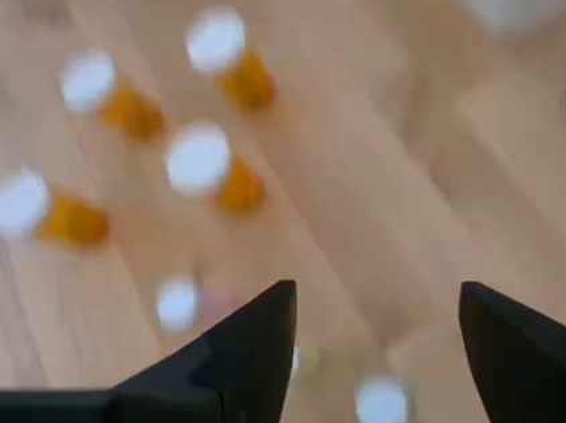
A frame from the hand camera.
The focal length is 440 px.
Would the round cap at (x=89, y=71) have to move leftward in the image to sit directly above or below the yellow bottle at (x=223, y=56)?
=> no
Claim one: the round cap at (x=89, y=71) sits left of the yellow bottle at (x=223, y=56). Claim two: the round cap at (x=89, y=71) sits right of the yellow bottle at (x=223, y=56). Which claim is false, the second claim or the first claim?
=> the second claim
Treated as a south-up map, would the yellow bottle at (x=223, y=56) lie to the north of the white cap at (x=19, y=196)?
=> no
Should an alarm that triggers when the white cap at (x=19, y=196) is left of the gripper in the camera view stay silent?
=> no
